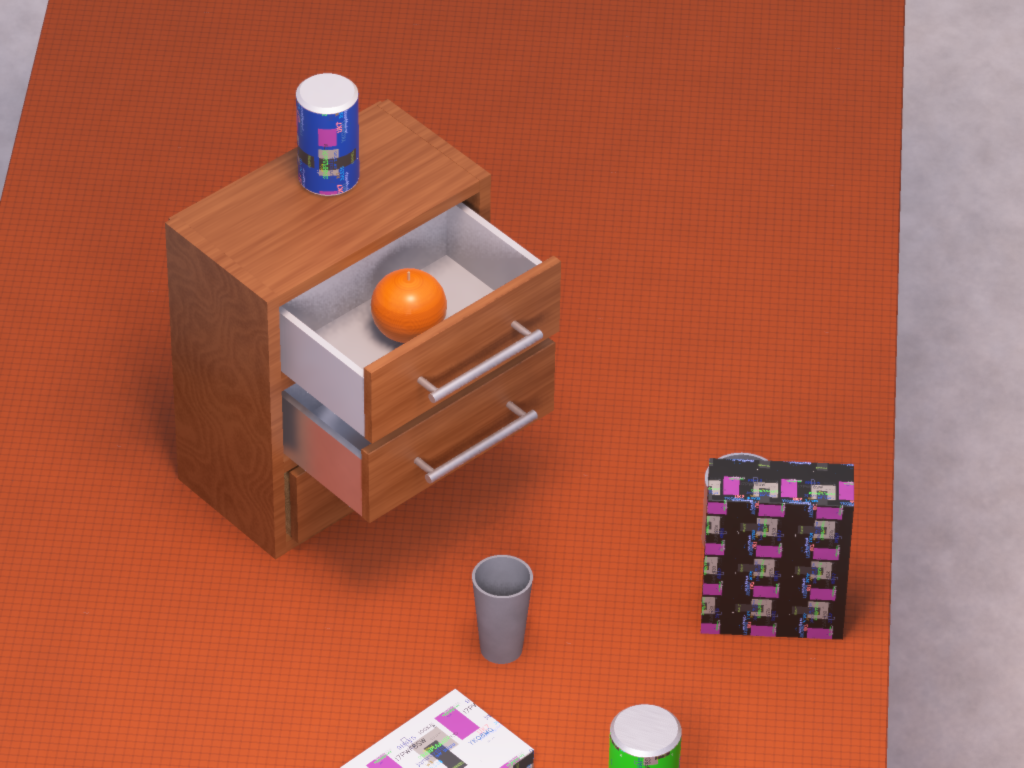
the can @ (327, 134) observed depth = 4.97 meters
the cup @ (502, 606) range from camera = 4.98 meters
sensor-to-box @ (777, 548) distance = 4.99 meters
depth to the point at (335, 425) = 5.12 meters
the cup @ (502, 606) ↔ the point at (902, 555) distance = 1.25 meters
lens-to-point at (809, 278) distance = 5.52 meters
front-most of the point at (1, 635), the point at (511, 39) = the point at (1, 635)
